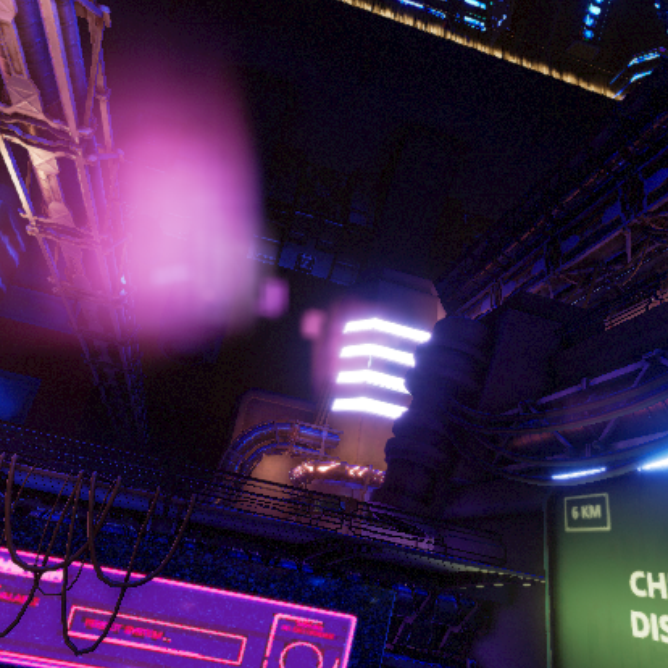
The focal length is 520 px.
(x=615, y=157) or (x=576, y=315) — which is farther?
(x=615, y=157)

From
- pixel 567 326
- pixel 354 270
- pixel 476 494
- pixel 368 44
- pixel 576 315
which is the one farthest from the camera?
pixel 354 270

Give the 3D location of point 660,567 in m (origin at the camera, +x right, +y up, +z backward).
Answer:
(6.52, -4.65, -11.15)

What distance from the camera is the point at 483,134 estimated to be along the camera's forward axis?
70656mm

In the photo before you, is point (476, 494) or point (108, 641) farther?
point (476, 494)

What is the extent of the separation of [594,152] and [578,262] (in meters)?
8.25

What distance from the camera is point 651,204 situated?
34526mm

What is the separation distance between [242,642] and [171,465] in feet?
158

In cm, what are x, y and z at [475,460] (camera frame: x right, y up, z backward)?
(442, -397, -1697)

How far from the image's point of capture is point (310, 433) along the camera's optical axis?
42.9 metres

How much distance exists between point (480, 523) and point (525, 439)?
3393 millimetres

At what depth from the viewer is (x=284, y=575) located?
46.8 ft

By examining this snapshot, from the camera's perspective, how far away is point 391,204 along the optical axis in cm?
7272

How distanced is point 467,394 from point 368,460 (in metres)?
23.0

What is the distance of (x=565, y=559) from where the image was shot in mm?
13619

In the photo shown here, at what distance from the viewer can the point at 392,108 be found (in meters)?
68.4

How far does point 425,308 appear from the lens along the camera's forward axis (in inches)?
1931

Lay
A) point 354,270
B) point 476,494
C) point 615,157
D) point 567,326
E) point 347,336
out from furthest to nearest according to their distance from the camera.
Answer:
point 354,270, point 347,336, point 615,157, point 567,326, point 476,494

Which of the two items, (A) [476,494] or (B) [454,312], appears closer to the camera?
(A) [476,494]

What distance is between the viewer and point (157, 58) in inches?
2566

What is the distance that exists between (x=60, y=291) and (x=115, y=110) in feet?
198

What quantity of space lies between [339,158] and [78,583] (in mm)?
73108

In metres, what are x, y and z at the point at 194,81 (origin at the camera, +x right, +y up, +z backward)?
(-19.14, 34.60, -67.79)
